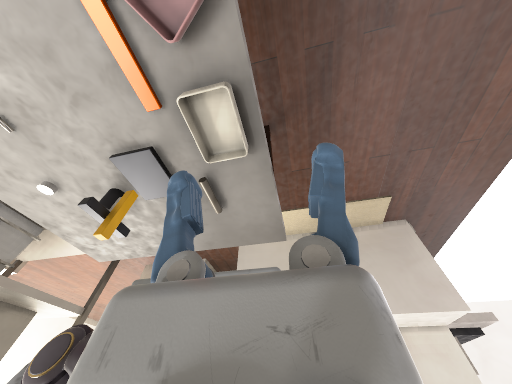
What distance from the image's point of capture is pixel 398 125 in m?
1.130

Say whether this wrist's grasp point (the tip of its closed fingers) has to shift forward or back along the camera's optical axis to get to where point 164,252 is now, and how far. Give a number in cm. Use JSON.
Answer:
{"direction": "back", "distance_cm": 4.1}

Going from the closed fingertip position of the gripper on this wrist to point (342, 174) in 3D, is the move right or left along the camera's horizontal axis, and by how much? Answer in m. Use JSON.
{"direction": "right", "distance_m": 0.044}

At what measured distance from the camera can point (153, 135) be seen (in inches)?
14.97

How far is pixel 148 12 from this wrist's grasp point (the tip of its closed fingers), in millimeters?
298

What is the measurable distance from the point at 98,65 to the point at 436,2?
1.244 metres

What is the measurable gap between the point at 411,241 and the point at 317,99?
1.403 m

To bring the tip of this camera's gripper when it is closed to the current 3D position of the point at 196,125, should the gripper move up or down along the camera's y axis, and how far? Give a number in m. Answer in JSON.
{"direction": "up", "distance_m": 0.112}

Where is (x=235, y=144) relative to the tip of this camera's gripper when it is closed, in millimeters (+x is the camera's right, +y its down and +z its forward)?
(-40, -83, 265)

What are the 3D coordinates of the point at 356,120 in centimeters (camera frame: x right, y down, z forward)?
(58.8, -41.8, 111.4)

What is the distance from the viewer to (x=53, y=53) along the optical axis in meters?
0.292

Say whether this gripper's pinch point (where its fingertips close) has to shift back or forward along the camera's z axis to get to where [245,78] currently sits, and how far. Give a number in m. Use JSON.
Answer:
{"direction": "forward", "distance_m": 0.188}

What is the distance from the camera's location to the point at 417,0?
2.555ft

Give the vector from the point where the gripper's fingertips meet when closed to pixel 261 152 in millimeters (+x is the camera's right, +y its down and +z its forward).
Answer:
(14, -70, 280)

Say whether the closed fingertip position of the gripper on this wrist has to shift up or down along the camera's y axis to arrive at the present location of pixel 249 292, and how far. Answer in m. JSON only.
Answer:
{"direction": "down", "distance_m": 0.038}

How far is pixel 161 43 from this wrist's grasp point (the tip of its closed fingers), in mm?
294

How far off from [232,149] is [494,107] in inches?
61.65

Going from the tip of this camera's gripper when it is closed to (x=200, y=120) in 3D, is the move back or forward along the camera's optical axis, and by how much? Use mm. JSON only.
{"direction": "forward", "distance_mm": 233}

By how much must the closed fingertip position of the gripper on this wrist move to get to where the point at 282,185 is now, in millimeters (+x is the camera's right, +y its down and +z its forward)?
(205, -36, 1337)

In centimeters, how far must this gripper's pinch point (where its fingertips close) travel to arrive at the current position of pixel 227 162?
30.9
